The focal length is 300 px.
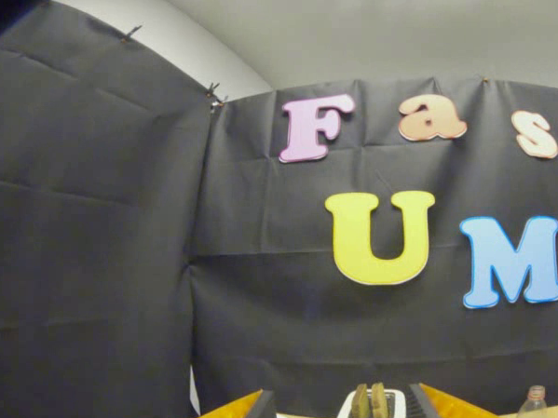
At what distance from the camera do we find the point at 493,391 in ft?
1.60

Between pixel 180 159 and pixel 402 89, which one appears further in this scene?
pixel 180 159

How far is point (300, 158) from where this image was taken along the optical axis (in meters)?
0.94

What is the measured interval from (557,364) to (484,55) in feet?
7.88

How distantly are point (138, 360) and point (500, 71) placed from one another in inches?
117.44

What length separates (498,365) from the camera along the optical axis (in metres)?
0.51

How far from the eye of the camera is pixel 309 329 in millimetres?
715

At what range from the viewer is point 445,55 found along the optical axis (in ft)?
5.99

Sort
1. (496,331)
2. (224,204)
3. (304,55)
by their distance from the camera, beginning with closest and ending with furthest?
1. (496,331)
2. (224,204)
3. (304,55)

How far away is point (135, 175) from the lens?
857 mm

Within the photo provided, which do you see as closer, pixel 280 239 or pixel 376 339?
pixel 376 339

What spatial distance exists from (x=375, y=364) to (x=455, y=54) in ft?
8.15

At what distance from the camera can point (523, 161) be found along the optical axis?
622mm

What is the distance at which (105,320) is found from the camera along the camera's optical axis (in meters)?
0.64

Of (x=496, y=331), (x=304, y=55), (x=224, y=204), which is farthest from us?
(x=304, y=55)

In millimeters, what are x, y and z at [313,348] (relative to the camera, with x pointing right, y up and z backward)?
(80, -410, -689)

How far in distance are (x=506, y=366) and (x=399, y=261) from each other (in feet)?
1.50

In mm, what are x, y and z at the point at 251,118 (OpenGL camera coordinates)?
(-115, 399, -1109)

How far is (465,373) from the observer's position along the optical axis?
1.750 feet

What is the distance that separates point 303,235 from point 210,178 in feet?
1.50

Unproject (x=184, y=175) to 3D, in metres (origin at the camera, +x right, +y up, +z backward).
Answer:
(-0.347, 0.149, -1.058)

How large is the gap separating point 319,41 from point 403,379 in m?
2.68

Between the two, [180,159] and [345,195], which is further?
[180,159]
